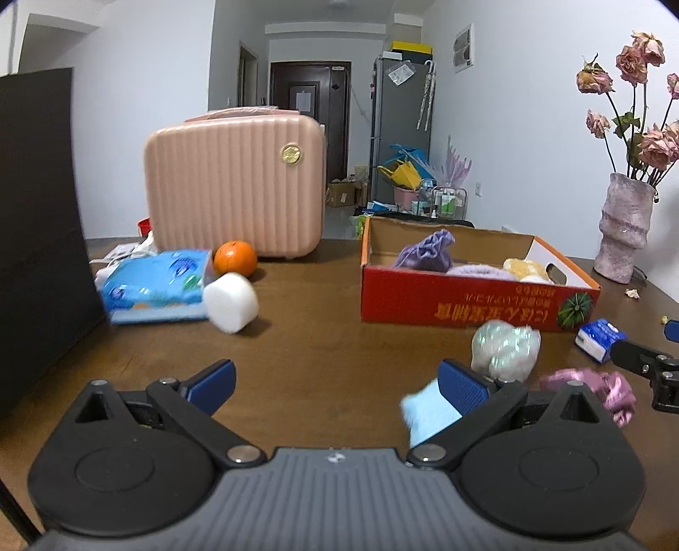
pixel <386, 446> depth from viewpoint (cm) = 21
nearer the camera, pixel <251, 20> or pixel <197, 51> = pixel <197, 51>
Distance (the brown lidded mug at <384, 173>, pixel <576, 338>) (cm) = No brown lidded mug in this image.
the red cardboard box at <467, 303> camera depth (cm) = 34
